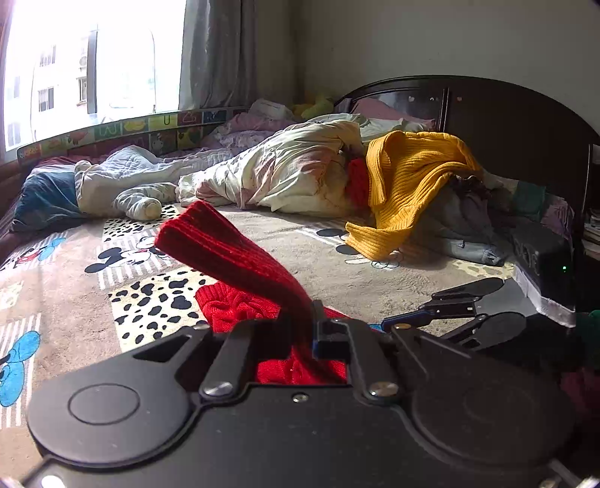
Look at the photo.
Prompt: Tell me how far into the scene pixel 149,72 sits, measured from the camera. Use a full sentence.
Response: Seen from the camera, pixel 149,72 lies at a depth of 128.4 centimeters.

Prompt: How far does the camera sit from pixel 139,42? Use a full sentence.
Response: In camera coordinates, pixel 139,42 has a depth of 116.8 centimeters.

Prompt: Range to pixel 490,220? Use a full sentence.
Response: Pixel 490,220 is at a depth of 72.5 centimeters.

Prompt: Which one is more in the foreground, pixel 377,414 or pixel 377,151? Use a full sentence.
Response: From the camera's viewpoint, the closer of pixel 377,414 and pixel 377,151 is pixel 377,414.

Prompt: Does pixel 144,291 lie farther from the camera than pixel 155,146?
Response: No

